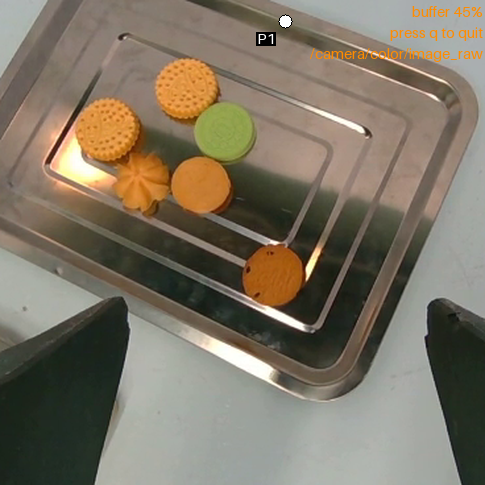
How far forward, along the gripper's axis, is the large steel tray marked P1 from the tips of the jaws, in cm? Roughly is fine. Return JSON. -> {"value_cm": 31}
